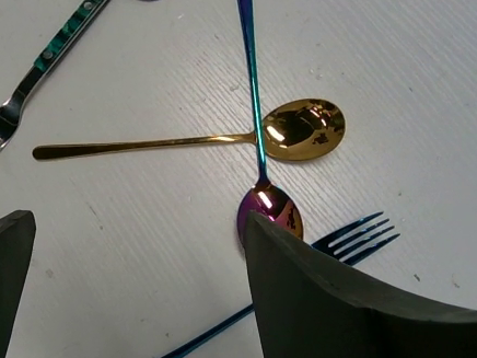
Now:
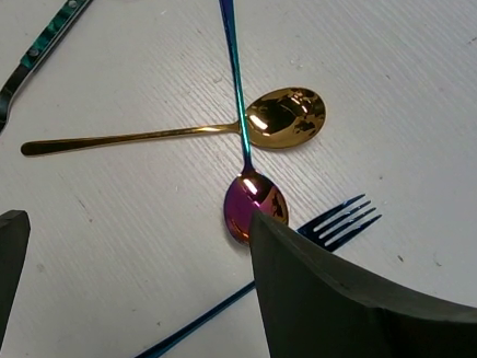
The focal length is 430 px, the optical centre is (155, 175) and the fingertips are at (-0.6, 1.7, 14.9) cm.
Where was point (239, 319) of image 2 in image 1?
[250, 333]
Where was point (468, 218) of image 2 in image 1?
out of view
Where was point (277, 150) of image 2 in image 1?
[293, 162]
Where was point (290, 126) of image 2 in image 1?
[308, 139]
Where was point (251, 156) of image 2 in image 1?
[266, 167]
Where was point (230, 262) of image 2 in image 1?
[242, 275]
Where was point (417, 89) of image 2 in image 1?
[441, 103]
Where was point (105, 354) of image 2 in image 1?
out of view
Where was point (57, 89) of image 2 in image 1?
[70, 92]
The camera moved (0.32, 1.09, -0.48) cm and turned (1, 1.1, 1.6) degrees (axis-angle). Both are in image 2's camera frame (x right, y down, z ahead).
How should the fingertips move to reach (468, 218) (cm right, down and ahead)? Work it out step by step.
In image 1: out of view, so can't triangulate
Depth ≈ 26.4 cm
Right of the camera ≈ 19.5 cm
Down from the camera ≈ 2.7 cm
From the fingertips = (right, down, depth) − fingertips = (19.5, 2.7, 26.4) − (-0.6, 1.7, 14.9) = (20.1, 1.0, 11.5) cm
Would closing now pinch that exact spot? no
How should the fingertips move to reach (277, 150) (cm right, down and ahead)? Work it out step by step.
In image 1: (293, 162)
Lens distortion: small
Corrected for the turn = (293, 162) rotated by (-1, -1.1, -1.6) degrees = (284, 166)
Shift in y = 166 − 150 = 16 px
Pixels from centre = 166 − 175 = -9 px
Depth = (focal length × move down − pixels from centre × move ahead) / shift = (430 × 1.09 − (-9) × (-0.48)) / 16 = (468.7 − 4.32) / 16 = 464.38 / 16 = 29.0 cm
Right of the camera = (x − centre x) × depth / focal length = (277 − 155) × 29.0 / 430 = 8.2 cm
Down from the camera = (y − centre y) × depth / focal length = (150 − 175) × 29.0 / 430 = -1.7 cm
From the fingertips = (right, down, depth) − fingertips = (8.2, -1.7, 29.0) − (-0.6, 1.7, 14.9) = (8.8, -3.4, 14.1) cm
Would closing now pinch that exact spot? no
